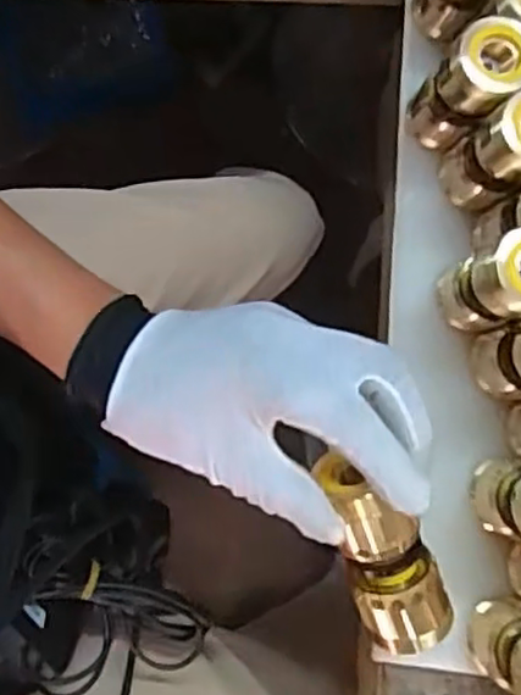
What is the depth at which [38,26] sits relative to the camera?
108.0 cm

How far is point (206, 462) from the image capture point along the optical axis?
356 mm

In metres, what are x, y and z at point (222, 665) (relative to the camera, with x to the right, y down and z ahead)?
(-0.035, 0.237, 0.626)

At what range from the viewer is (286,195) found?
671 millimetres

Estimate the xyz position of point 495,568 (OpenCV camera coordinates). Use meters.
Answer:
(0.124, 0.117, 0.469)

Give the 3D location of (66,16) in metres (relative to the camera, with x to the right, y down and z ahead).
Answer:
(-0.288, -0.493, 1.071)

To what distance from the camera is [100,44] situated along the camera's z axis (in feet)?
3.683

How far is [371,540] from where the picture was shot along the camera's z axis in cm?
35.4

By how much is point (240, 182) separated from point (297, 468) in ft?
1.215

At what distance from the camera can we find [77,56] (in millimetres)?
1118

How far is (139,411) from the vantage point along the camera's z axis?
355 millimetres

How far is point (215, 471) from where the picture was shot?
1.167 ft

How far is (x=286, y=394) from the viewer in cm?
32.9

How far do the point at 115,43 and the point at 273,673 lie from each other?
89.1 centimetres
